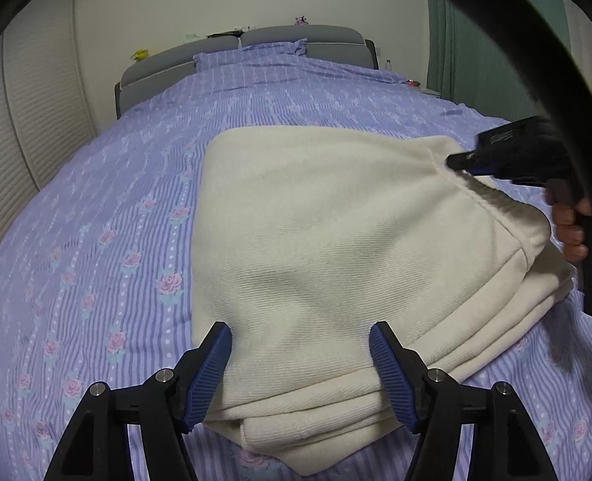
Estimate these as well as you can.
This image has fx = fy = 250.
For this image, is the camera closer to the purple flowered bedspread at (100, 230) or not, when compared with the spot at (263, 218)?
No.
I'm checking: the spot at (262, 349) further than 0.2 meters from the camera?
No.
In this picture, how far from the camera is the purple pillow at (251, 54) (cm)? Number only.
122.1
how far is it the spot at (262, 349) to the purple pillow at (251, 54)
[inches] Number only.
65.6
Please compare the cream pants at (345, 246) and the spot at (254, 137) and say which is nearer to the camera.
cream pants at (345, 246)
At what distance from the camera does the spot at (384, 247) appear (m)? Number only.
0.141
